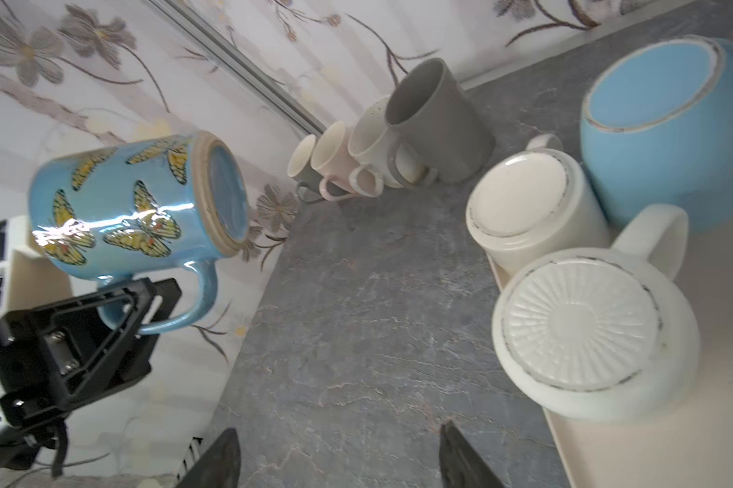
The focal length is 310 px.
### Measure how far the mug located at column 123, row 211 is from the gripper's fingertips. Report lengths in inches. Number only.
7

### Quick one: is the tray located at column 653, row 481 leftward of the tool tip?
no

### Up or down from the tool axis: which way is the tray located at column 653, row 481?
down

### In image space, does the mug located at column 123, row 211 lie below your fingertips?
no

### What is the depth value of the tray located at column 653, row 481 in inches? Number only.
7

